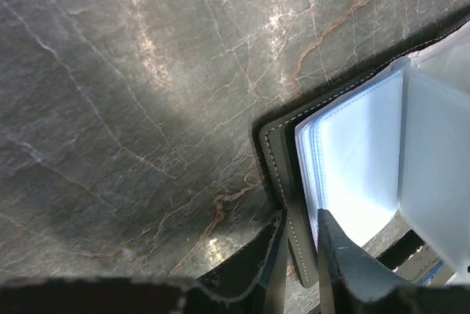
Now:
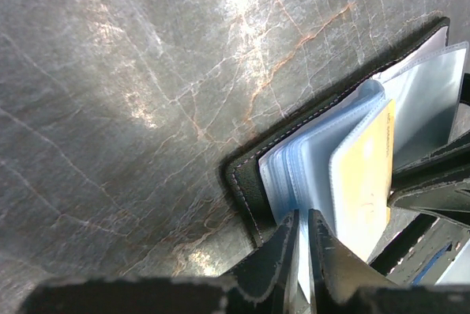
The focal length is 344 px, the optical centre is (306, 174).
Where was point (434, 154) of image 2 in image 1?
hidden
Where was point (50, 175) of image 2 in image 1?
[116, 107]
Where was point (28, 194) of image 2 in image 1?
[96, 123]
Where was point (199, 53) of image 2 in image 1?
[258, 6]
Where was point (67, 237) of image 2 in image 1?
[124, 170]
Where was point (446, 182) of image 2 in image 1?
out of view
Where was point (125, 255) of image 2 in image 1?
[171, 196]
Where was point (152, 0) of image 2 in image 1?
out of view
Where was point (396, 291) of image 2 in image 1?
on the gripper
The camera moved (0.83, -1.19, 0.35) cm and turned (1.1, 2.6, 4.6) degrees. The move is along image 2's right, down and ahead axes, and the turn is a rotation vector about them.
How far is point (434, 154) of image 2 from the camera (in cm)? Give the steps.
In image 1: hidden, so can't triangulate
Depth ≈ 18.8 cm
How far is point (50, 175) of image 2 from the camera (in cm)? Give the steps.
In image 1: (116, 107)
Lens distortion: small
Without the rotation = (116, 107) rotated by (-1.1, -2.6, -4.6) degrees = (91, 129)
Disparity in y = 129 - 175 = -46 px
Pixels from centre = 129 - 174 = -45 px
Depth = (focal length · move down - pixels from centre · move ahead) / disparity = (344 · (-1.19) - (-45) · 0.35) / (-46) = (-409.36 - (-15.75)) / (-46) = -393.61 / (-46) = 8.6 cm
